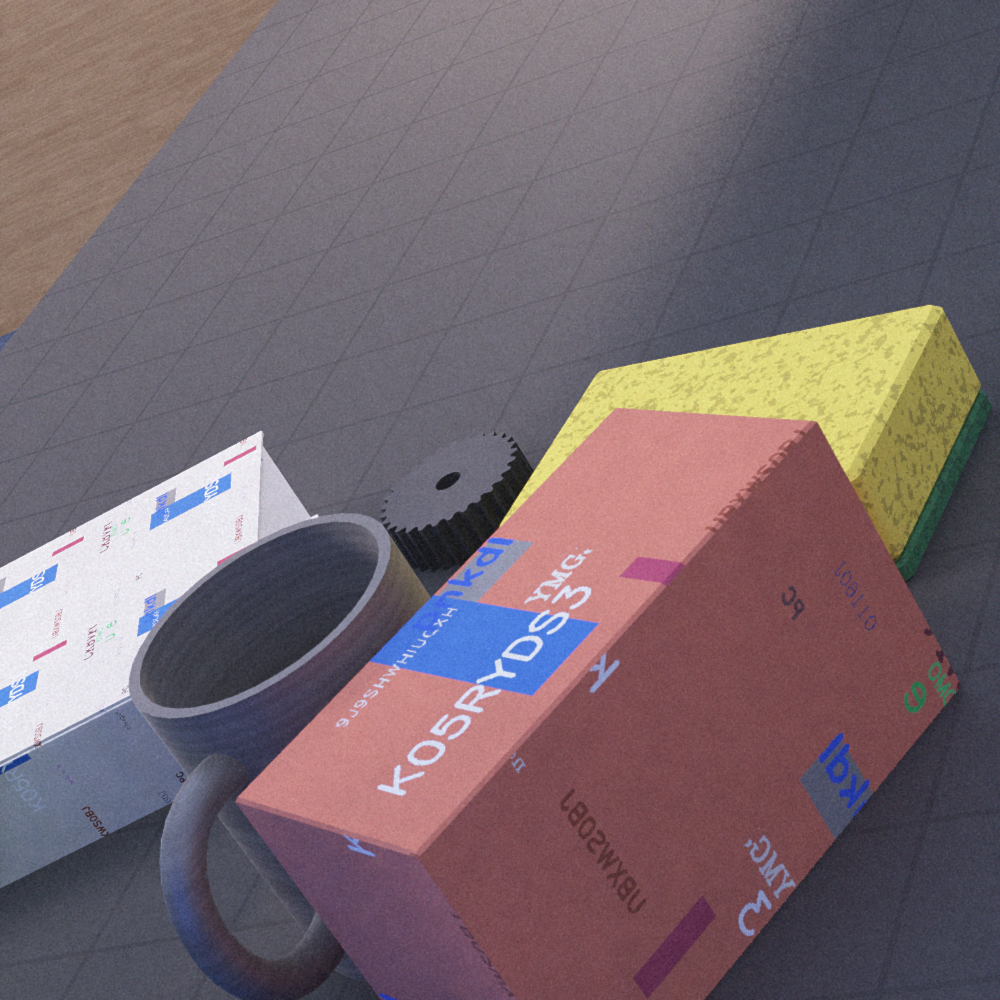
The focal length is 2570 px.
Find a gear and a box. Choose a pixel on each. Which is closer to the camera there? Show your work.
Gear: at (455, 500), depth ≈ 72.8 cm
Box: at (613, 725), depth ≈ 50.5 cm
Depths: 50.5 < 72.8
Closer to the camera: box
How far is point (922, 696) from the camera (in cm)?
55.9
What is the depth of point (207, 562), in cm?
73.0
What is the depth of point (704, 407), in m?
0.657
